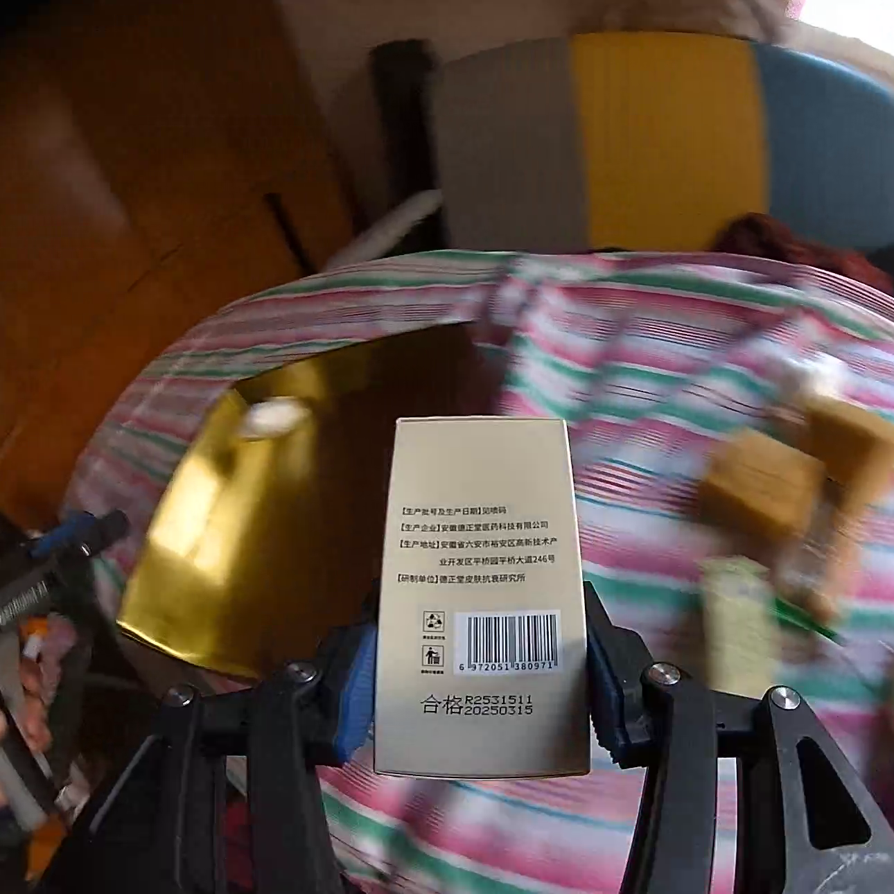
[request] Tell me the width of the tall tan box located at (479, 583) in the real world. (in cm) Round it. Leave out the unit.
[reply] 5
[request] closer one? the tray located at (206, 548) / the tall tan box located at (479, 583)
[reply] tall tan box
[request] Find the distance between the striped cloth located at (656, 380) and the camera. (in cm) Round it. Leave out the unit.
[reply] 31
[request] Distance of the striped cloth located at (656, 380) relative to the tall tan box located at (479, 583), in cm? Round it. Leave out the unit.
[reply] 27
